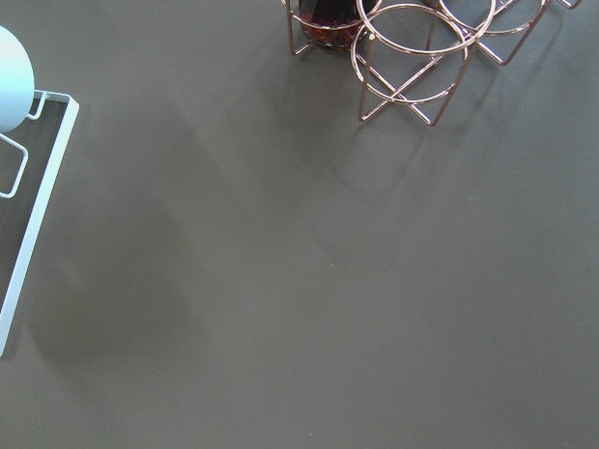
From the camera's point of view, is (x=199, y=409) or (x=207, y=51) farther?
(x=207, y=51)

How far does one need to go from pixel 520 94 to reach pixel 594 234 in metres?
0.134

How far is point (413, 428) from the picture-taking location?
0.326 m

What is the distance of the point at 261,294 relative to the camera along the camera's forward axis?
35.8cm

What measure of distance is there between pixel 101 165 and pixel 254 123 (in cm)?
13.9

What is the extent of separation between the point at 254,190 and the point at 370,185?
98mm

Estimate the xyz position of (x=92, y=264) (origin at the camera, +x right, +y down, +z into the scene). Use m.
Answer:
(-0.171, 0.033, 0.372)

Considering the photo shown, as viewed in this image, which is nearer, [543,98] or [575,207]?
[575,207]

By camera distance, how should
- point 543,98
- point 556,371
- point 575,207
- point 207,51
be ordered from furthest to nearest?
point 207,51, point 543,98, point 575,207, point 556,371

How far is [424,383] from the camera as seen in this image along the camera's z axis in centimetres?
33.4

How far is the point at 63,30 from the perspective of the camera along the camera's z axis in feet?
1.427

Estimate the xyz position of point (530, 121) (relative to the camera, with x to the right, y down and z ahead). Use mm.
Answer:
(199, -89, 385)

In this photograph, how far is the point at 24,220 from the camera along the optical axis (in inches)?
15.08

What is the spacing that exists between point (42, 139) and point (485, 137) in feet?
1.273

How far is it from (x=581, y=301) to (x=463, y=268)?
0.091 m

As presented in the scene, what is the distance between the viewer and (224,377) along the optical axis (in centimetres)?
34.3

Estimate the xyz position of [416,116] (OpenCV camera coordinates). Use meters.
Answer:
(0.102, -0.094, 0.392)

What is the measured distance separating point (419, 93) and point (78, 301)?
338mm

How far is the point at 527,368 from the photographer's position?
13.09 inches

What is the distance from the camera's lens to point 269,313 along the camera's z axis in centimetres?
35.4

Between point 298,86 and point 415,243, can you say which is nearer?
point 415,243

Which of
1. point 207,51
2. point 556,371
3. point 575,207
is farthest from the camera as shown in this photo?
point 207,51

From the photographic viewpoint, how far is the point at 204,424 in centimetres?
33.5
